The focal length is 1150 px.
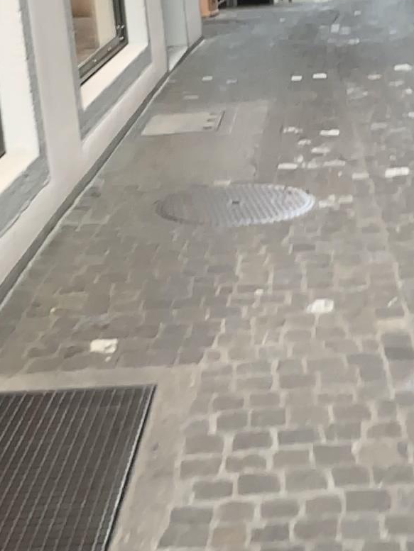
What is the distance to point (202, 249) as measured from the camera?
4.62m

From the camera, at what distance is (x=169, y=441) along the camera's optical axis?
312 cm

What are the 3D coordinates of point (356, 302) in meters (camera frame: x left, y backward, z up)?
(-0.51, -3.94, -0.09)

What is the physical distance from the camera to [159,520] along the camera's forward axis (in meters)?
2.75

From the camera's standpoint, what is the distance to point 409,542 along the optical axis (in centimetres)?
255

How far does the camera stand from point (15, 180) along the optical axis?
4637 mm

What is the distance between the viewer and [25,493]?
293 centimetres

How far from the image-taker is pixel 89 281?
4381 mm

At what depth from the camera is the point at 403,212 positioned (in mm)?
4851

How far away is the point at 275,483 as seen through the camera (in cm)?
285
